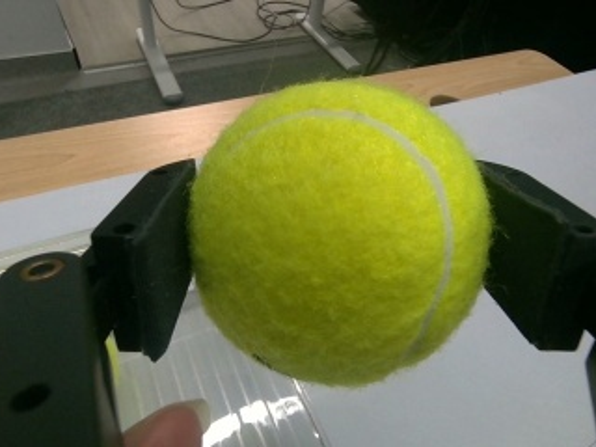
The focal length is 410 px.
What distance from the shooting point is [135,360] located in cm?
22.6

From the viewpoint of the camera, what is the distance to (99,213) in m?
0.29

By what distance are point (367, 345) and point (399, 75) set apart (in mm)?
497

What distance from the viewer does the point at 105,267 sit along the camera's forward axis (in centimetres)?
7.7

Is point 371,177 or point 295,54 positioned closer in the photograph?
point 371,177

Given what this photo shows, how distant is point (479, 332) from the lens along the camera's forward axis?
26.2 cm

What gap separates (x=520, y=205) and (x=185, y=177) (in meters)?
0.08

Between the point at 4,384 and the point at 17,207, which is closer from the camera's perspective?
the point at 4,384

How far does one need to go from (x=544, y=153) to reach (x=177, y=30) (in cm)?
184.7

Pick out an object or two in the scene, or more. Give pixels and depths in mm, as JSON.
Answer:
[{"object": "ball", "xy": [334, 228], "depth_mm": 74}]

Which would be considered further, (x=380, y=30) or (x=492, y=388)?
(x=380, y=30)

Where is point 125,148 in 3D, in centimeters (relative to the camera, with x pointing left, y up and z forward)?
(15.6, 6.8, 36.9)

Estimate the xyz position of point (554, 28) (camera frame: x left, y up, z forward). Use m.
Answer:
(-0.757, 0.575, 1.170)

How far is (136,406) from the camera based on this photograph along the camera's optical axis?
0.21 m

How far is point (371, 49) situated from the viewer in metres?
1.96

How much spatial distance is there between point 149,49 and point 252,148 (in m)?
1.79

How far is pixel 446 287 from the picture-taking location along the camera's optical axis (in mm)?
79

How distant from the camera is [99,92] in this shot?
1486mm
